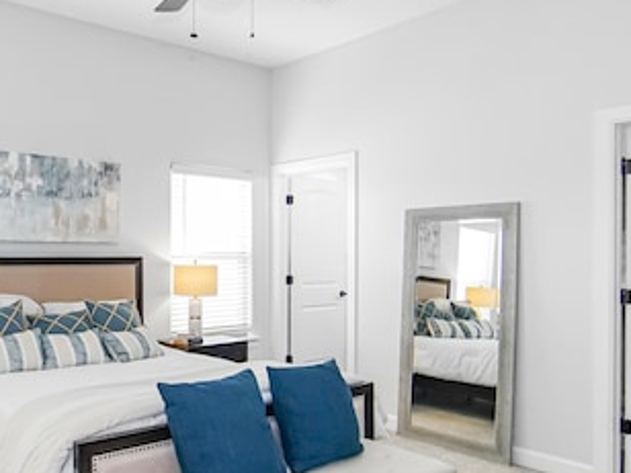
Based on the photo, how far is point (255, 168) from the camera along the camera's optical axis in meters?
5.93

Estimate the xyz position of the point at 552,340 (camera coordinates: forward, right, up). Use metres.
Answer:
(4.41, 1.45, -0.67)

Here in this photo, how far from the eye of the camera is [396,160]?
5170mm

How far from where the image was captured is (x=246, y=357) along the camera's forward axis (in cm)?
534

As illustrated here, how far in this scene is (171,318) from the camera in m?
5.15

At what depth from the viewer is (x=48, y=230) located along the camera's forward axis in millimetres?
4325

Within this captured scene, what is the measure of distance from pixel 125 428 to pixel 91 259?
244 cm

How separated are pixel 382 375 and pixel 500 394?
0.99 m

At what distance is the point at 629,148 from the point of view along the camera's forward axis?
4.27 m

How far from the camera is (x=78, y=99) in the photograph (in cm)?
458

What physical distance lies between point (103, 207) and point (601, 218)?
10.9ft

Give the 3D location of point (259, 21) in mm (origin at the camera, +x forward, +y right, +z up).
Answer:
(4839, -448, 1628)

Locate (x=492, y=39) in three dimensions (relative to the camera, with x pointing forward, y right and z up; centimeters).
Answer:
(465, 115, 133)

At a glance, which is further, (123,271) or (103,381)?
(123,271)

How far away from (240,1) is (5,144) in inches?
76.1

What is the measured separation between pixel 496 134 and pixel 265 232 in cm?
224

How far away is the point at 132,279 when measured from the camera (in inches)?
187

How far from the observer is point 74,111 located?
14.9 ft

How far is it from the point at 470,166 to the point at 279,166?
185cm

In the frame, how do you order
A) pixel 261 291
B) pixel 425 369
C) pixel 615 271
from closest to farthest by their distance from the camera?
pixel 615 271 → pixel 425 369 → pixel 261 291

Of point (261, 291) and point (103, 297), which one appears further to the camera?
point (261, 291)

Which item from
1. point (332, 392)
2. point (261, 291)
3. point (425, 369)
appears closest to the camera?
point (332, 392)
